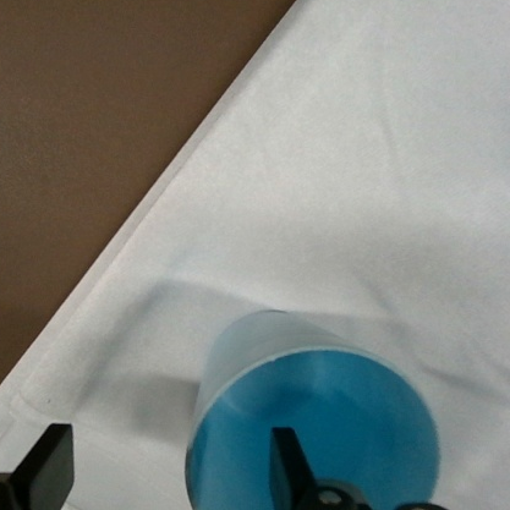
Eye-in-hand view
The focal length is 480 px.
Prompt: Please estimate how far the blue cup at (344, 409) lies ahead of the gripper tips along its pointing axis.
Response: The blue cup at (344, 409): 3.4 centimetres.

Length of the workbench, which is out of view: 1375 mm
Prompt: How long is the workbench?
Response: The workbench is 1375 mm long.

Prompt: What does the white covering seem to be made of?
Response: Thin cloth or soft paper

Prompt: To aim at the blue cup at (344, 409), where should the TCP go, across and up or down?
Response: 7.0 centimetres to the right and 0.6 centimetres up in the gripper frame.

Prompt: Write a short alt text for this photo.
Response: A gripper reaches toward a cup with a blue inside, resting on a white sheet over a brown surface.

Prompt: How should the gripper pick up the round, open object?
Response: Close the fingers gently on its wall, with one finger inside the rim and one outside, so it isn't crushed.

